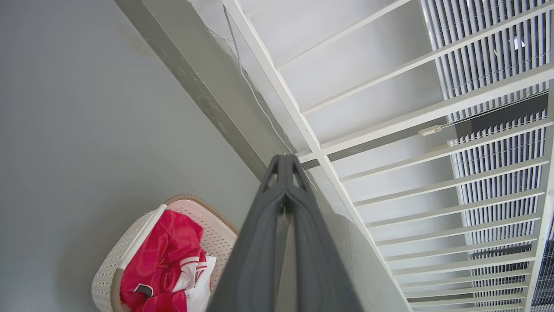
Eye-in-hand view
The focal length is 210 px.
Next: the point at (x=433, y=40) or the point at (x=382, y=60), which is closer to the camera?
=> point at (x=433, y=40)
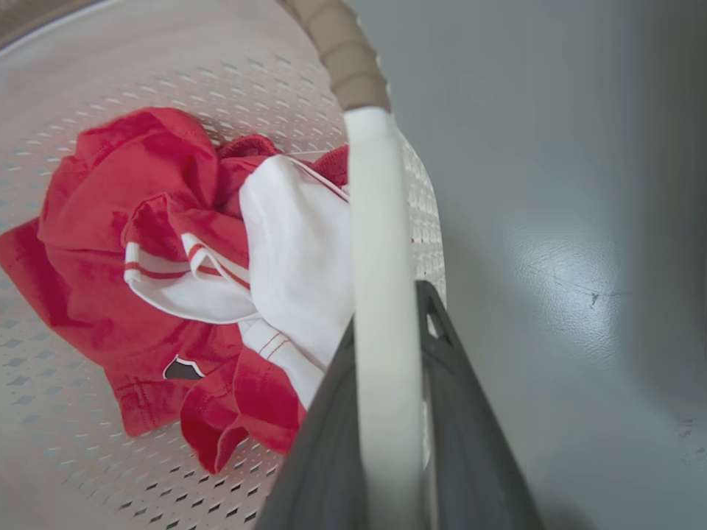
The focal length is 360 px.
Next: the point at (x=663, y=260) or the point at (x=145, y=258), which is closer to the camera?
=> point at (x=145, y=258)
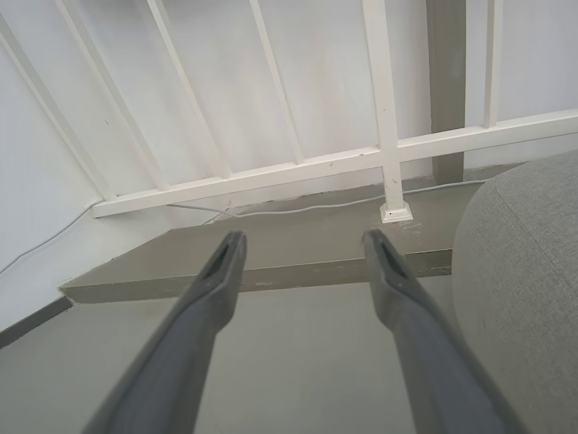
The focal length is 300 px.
Next: the point at (x=12, y=283) or the point at (x=542, y=219), which is closer to the camera?
=> point at (x=542, y=219)
